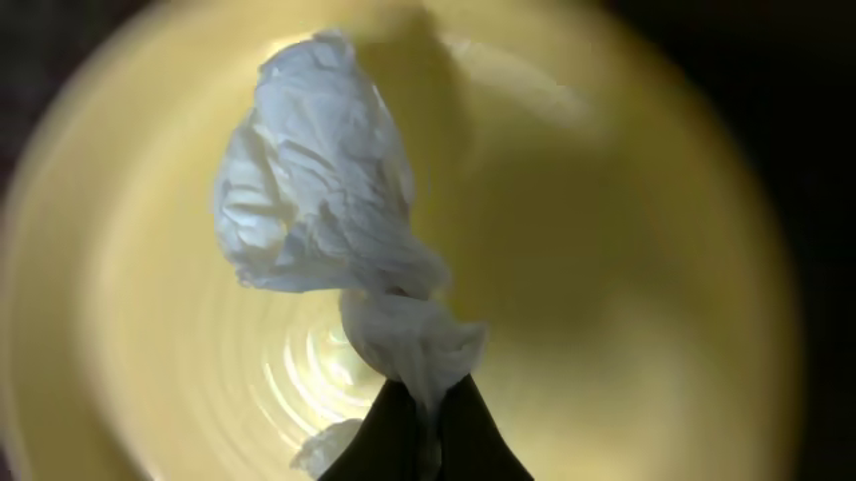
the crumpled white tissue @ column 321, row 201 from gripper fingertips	2 inches
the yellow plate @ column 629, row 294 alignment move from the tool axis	Right: 2 inches and up: 0 inches
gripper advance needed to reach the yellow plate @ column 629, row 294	1 inch
